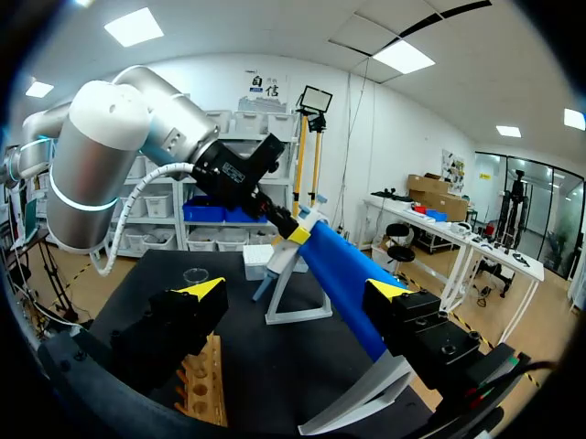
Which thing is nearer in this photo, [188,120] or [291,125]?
[188,120]

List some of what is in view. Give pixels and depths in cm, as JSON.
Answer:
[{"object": "stand", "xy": [298, 316], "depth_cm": 41.6}, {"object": "pipette", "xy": [276, 264], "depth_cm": 31.2}]

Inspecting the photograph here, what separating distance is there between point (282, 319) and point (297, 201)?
1.467 m

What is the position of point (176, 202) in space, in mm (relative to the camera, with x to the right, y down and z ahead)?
(-1182, -110, 1627)

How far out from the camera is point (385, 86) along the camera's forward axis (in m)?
2.422

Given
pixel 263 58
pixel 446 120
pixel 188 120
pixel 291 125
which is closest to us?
pixel 188 120

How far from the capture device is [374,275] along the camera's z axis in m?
0.163

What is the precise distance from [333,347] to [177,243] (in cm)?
201.3

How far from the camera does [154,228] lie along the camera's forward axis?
71.33 inches

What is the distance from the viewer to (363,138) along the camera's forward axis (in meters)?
2.548

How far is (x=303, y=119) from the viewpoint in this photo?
63.48 inches

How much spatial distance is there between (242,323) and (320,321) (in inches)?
7.35

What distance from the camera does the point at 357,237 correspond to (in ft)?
9.504

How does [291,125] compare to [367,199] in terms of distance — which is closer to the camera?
[291,125]

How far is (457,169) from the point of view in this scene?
3.261m

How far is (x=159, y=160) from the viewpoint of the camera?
0.614 feet

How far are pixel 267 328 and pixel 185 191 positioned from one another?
1.839 meters

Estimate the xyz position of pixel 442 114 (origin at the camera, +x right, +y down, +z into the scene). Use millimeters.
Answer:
(3039, -2067, 2769)
